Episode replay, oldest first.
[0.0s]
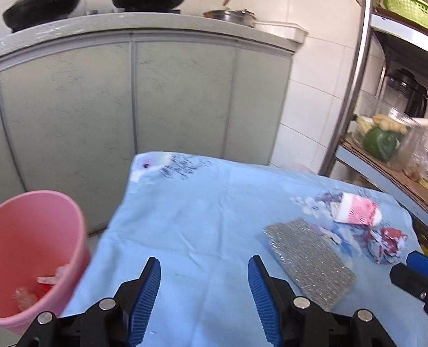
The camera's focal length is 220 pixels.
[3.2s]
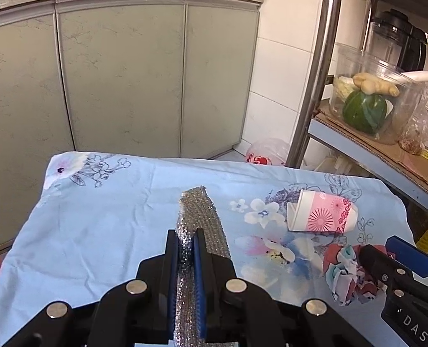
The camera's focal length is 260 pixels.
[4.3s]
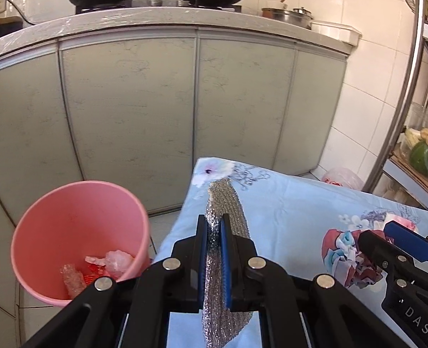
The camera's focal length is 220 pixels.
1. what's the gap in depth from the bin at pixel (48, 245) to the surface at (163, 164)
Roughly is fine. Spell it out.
eighteen inches
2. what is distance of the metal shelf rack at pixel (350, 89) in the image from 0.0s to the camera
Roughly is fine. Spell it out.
eighteen inches
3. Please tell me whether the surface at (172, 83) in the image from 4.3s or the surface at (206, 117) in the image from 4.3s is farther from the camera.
the surface at (206, 117) in the image from 4.3s
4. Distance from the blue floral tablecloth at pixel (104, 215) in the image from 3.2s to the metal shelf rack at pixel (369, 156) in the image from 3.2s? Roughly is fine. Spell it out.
nineteen inches
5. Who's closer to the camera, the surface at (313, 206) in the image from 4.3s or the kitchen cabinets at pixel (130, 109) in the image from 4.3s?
the surface at (313, 206) in the image from 4.3s
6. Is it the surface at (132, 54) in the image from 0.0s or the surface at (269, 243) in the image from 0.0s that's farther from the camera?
the surface at (132, 54) in the image from 0.0s
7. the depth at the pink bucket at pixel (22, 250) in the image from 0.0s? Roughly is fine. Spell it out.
eleven inches
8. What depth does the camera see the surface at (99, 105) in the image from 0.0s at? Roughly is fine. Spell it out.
twenty-two inches
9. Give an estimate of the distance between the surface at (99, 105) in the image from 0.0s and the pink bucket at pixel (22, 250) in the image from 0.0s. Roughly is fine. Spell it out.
seventeen inches
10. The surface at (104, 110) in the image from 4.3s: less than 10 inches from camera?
no
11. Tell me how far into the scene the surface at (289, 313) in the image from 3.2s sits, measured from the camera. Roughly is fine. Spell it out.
three inches
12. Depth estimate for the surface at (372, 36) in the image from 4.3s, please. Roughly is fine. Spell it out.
twenty-six inches
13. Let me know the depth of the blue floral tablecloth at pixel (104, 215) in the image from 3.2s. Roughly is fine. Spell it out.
eleven inches
